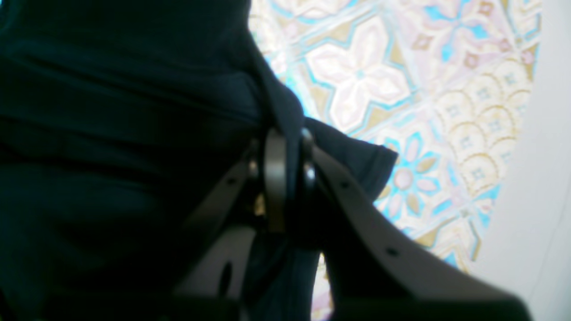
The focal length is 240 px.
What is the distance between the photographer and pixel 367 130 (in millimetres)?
191

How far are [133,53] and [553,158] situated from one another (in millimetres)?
345

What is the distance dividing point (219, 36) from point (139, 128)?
7.6 cm

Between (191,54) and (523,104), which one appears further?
(523,104)

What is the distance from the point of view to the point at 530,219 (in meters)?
0.21

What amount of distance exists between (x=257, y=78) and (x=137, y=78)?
0.07 meters

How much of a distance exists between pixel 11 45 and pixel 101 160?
0.266ft

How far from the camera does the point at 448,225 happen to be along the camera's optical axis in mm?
203

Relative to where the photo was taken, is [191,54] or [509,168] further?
[509,168]

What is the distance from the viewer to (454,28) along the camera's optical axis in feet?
0.64

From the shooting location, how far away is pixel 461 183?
7.99 inches

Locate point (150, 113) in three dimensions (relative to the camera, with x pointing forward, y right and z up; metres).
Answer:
(0.150, -0.083, 0.030)

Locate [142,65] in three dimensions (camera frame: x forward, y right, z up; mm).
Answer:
(147, -86, 57)

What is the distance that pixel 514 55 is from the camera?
0.671 ft

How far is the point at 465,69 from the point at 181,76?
218mm

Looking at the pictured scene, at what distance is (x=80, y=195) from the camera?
14.5 centimetres

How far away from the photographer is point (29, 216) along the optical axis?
141 millimetres

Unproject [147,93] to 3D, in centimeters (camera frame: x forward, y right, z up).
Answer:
(14.8, -8.3, 4.1)

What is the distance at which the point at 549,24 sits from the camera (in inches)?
8.18

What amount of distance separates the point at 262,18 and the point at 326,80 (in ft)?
0.21
